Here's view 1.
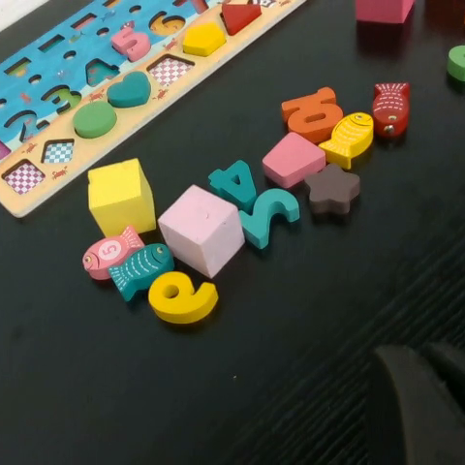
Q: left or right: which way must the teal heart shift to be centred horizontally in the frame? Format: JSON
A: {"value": "right"}
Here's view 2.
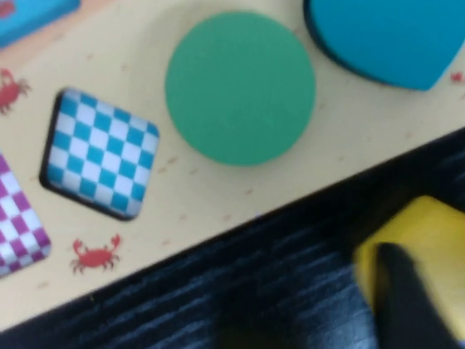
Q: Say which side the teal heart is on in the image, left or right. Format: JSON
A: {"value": "right"}
